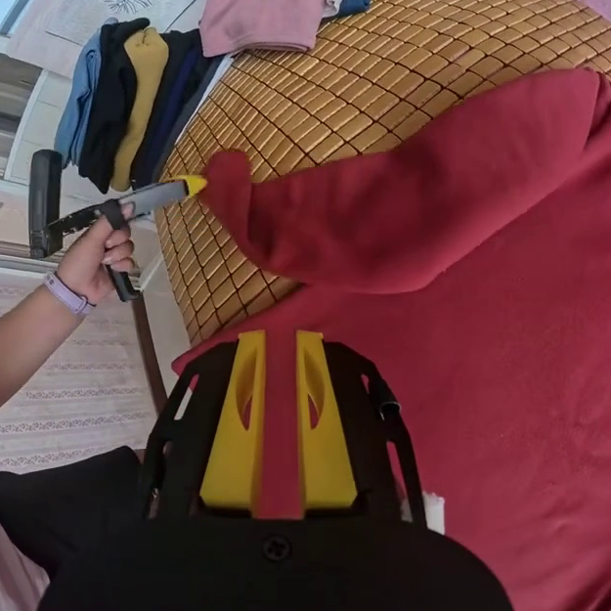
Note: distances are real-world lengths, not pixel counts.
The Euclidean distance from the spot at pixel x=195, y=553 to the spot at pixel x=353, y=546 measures 3.1 cm.
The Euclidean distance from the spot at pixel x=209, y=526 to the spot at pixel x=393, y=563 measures 3.8 cm.
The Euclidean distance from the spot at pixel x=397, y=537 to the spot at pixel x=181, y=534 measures 4.4 cm.
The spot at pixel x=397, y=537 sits 4.2 cm from the camera.
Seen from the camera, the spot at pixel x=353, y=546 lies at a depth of 4.0 cm.
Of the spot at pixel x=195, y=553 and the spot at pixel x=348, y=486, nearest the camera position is the spot at pixel x=195, y=553.
